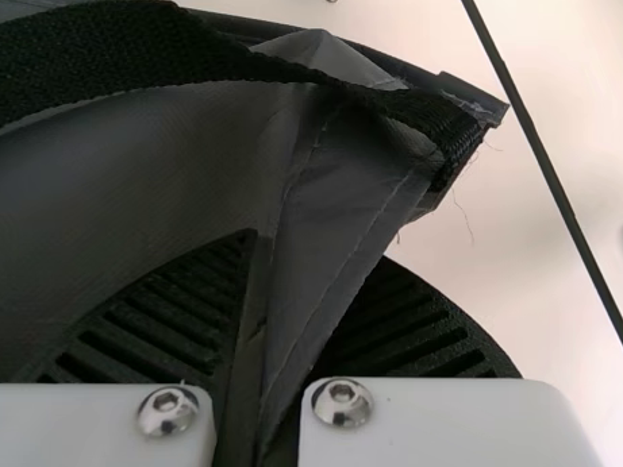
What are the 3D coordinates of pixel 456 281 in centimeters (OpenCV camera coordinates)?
(12.4, 4.1, 45.5)

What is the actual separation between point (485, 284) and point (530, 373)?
0.09m

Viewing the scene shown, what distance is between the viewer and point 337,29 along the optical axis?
0.47 meters

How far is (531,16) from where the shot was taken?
0.59 meters

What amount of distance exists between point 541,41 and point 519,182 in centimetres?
19.3

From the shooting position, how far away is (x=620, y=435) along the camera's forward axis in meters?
0.49

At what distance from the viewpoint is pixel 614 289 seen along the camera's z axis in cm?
53.1

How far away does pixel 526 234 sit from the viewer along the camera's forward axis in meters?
0.50

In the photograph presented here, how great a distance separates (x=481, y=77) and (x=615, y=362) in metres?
0.31

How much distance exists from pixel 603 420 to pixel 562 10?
1.518ft

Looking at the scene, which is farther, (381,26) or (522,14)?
(522,14)

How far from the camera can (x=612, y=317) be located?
52.1 cm

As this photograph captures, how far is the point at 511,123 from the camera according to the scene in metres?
0.53

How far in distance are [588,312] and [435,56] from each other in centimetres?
29.1

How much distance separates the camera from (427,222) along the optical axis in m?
0.46

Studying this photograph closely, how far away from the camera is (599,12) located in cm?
64.5

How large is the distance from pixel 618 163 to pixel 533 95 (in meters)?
0.13

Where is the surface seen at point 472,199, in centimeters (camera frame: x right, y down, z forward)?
(14.9, -3.2, 48.4)

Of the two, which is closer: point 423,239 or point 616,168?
point 423,239

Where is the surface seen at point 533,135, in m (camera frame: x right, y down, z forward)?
(0.230, -0.102, 0.537)
